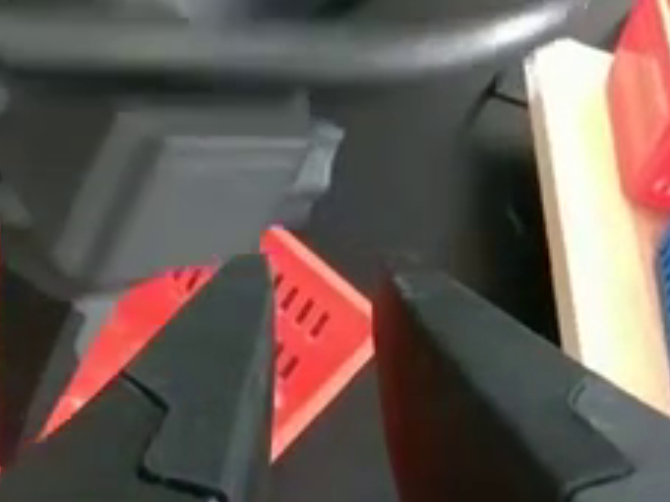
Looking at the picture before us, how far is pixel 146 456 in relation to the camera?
65 mm

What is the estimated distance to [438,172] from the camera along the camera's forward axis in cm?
47.1

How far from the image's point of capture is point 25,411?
190 millimetres

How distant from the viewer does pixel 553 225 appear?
423mm

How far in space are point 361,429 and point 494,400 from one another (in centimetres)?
30.3

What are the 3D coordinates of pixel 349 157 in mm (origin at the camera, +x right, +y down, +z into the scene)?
(6, -44, 457)

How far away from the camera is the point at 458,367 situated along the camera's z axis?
0.08 m

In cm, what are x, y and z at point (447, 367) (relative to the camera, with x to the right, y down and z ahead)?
(0.9, 0.9, 8.3)

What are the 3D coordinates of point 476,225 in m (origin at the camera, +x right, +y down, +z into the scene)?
(0.065, -0.013, 0.460)

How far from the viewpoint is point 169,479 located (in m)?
0.06

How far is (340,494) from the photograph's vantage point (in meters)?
0.35

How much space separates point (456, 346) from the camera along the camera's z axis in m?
0.08

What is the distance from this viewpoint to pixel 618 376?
376 mm
